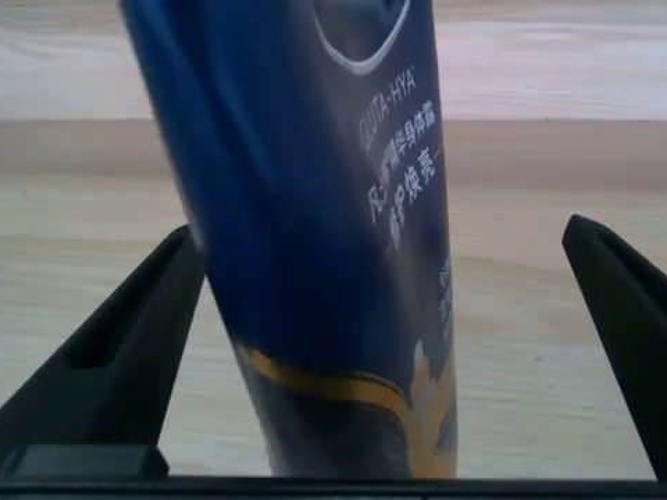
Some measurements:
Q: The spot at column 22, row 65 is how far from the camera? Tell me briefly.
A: In camera coordinates, the spot at column 22, row 65 has a depth of 47.4 centimeters.
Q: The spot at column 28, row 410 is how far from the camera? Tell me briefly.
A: In camera coordinates, the spot at column 28, row 410 has a depth of 6.9 centimeters.
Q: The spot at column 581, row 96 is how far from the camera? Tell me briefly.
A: In camera coordinates, the spot at column 581, row 96 has a depth of 37.0 centimeters.
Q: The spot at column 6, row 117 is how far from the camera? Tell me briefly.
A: In camera coordinates, the spot at column 6, row 117 has a depth of 51.8 centimeters.
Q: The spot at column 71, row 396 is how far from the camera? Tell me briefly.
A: In camera coordinates, the spot at column 71, row 396 has a depth of 7.1 centimeters.
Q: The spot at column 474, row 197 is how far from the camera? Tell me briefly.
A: In camera coordinates, the spot at column 474, row 197 has a depth of 30.3 centimeters.
